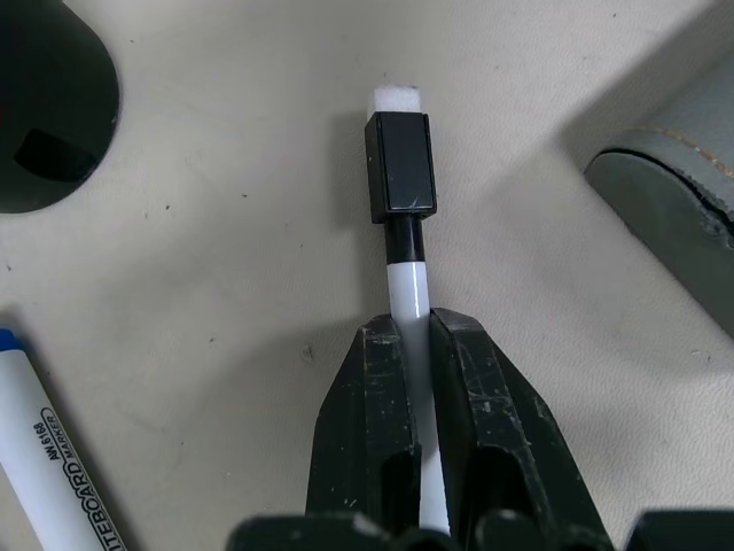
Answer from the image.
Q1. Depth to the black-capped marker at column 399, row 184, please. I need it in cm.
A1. 10.0 cm.

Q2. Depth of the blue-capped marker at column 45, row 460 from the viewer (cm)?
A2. Approximately 10.8 cm.

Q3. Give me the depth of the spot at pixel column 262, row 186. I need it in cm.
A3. It's about 11.8 cm away.

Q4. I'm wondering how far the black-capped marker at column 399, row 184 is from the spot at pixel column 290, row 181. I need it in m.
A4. 0.032 m

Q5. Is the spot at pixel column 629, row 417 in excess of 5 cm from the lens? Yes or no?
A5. Yes

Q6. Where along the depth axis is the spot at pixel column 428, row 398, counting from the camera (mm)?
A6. Approximately 95 mm.

